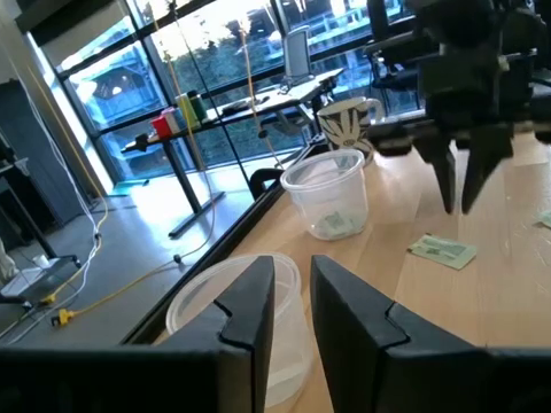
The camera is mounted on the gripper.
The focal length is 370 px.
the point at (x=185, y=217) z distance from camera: 337 cm
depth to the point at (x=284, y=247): 49 cm
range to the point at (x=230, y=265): 32 cm
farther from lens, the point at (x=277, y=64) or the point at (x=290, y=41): the point at (x=277, y=64)
